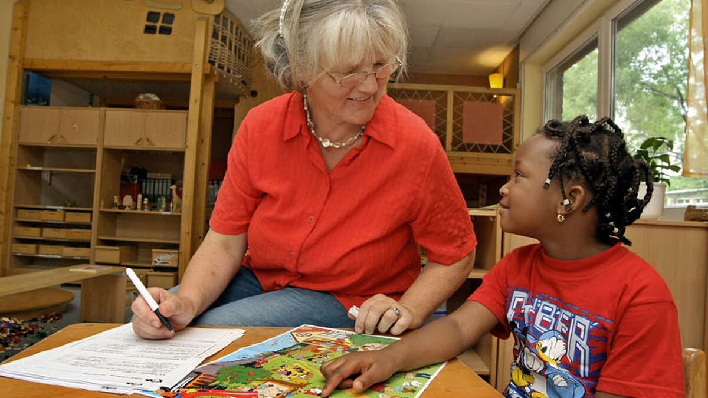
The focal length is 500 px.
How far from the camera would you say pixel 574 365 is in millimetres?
833

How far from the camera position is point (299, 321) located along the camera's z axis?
1.07 meters

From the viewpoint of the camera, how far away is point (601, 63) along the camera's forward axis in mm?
3145

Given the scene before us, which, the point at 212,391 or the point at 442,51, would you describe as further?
the point at 442,51

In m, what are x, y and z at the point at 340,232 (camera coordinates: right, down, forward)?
(-0.03, 0.08, 1.15)

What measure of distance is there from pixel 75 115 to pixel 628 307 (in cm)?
464

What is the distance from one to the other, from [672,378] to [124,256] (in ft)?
14.3

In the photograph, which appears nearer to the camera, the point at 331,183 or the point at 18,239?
the point at 331,183

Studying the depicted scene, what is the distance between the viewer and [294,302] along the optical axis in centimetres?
110

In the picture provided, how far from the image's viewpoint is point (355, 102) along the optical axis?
1.13 meters

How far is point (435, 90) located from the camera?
4.36m

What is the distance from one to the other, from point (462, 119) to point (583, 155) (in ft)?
11.6

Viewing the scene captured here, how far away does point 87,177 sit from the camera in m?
5.00

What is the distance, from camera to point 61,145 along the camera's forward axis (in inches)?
171

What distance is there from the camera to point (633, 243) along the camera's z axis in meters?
1.95

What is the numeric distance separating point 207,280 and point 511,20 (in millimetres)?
3864

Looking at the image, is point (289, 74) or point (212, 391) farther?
point (289, 74)

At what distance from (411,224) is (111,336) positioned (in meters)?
0.67

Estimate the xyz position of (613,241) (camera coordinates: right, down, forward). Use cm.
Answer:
(48, 8, 93)

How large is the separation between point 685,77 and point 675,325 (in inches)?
76.6

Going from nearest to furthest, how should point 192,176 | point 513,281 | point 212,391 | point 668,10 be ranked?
point 212,391, point 513,281, point 668,10, point 192,176

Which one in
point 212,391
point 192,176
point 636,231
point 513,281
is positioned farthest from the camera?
point 192,176

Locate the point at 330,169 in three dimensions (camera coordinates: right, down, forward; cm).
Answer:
(-6, -7, 121)
